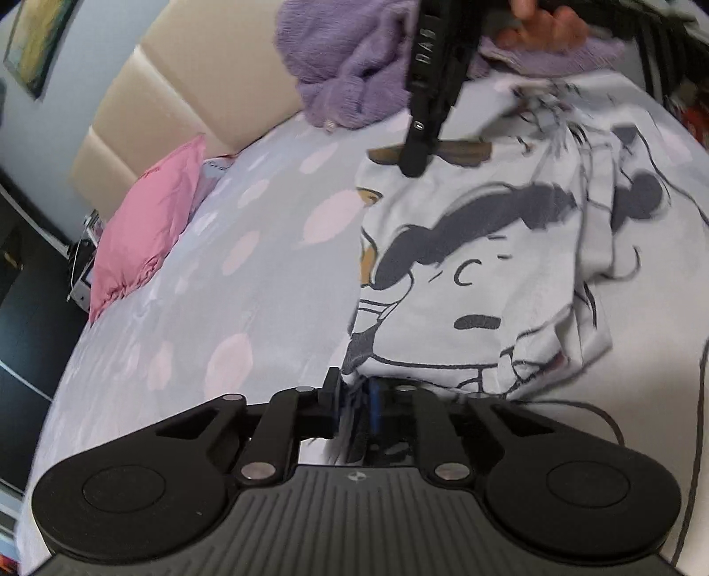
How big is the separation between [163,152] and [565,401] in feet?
4.051

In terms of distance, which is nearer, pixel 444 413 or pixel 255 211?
pixel 444 413

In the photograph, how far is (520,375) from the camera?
10.8 cm

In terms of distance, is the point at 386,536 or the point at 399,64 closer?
the point at 386,536

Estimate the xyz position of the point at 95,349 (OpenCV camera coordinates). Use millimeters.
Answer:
(-695, 142, 667)

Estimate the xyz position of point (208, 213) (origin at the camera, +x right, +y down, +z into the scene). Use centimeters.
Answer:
(-31.5, -17.3, 63.5)

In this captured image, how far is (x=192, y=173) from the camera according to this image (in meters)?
0.752

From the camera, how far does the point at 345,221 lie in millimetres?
295

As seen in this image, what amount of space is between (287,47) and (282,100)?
0.976ft

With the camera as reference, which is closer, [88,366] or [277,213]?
[277,213]

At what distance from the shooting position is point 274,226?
379mm

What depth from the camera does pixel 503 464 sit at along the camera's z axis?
0.058 m

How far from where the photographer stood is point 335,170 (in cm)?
38.2

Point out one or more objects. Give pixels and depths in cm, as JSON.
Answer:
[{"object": "spotted bedspread", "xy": [248, 283], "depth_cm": 32.8}, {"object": "purple fleece blanket", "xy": [349, 66], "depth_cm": 42.6}, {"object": "padded headboard", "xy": [177, 106], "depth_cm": 77.7}, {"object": "pink pillow", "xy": [146, 231], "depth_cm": 67.7}]

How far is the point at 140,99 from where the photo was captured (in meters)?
0.754

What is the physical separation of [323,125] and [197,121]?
573mm

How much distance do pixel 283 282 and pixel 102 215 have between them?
1.562 meters

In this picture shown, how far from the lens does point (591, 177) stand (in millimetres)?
148
